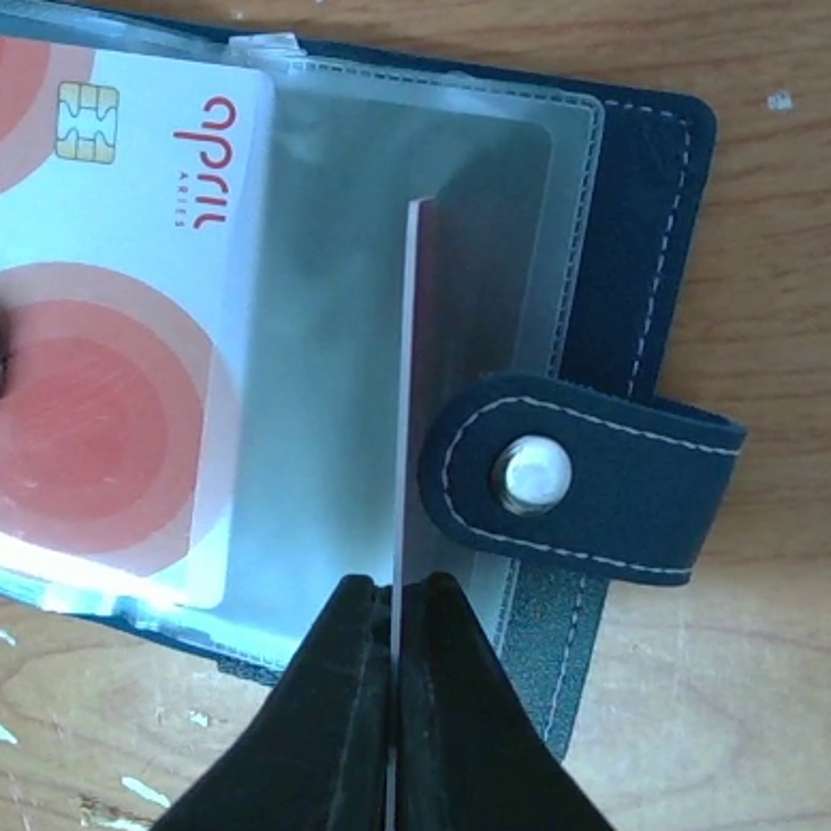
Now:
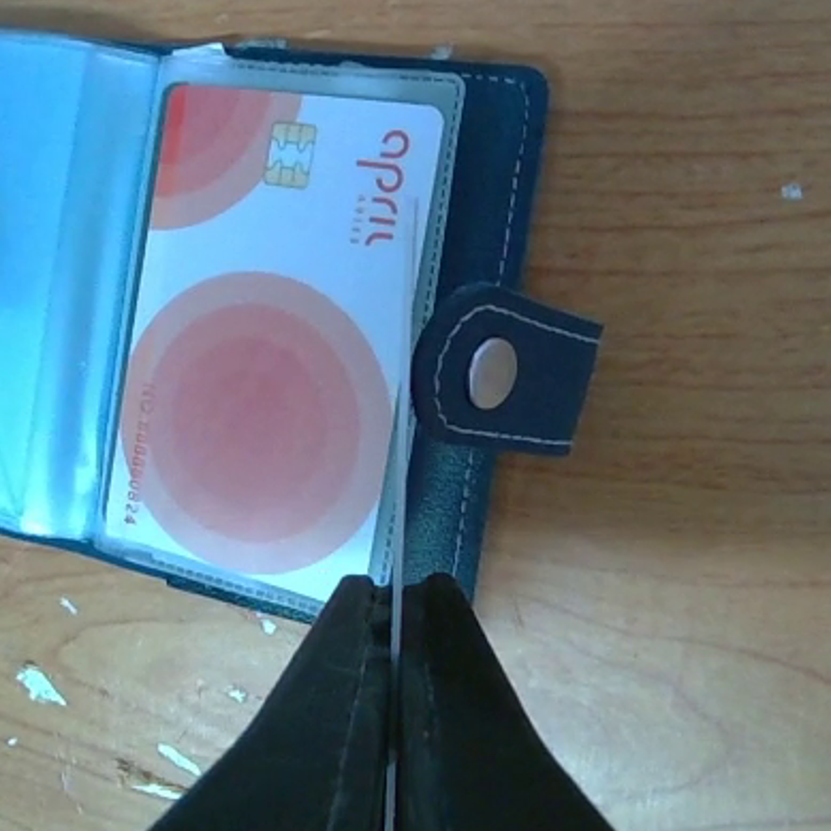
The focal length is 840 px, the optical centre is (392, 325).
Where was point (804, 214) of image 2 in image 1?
[796, 127]
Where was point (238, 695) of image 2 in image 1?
[200, 719]
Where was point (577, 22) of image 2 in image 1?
out of view
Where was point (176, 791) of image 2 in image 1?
[146, 823]
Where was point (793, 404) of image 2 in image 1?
[796, 352]
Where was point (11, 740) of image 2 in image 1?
out of view
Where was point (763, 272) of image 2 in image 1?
[752, 200]
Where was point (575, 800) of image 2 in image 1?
on the gripper
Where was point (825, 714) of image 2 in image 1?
out of view
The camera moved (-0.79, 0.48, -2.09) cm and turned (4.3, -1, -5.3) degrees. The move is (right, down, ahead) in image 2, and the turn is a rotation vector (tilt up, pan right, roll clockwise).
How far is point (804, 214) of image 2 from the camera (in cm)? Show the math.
Same point in image 1: (796, 127)
Lens distortion: small
With the camera's turn undone = (796, 127) rotated by (-4.3, 1, 5.3) degrees = (822, 229)
Disparity in x = 822 - 804 = 18 px
Pixels from centre = 822 - 392 = 430 px
Depth = (focal length * move right - pixels from centre * move ahead) / disparity = (840 * (-0.79) - 430 * (-2.09)) / 18 = (-663.6 - (-898.7)) / 18 = 235.1 / 18 = 13.1 cm
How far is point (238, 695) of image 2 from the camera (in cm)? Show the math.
Same point in image 1: (200, 719)
Lens distortion: small
With the camera's turn undone = (200, 719) rotated by (-4.3, 1, 5.3) degrees = (169, 777)
Disparity in y = 777 - 695 = 82 px
Pixels from centre = 777 - 325 = 452 px
Depth = (focal length * move down - pixels from centre * move ahead) / disparity = (840 * 0.48 - 452 * (-2.09)) / 82 = (403.2 - (-944.68)) / 82 = 1347.88 / 82 = 16.4 cm
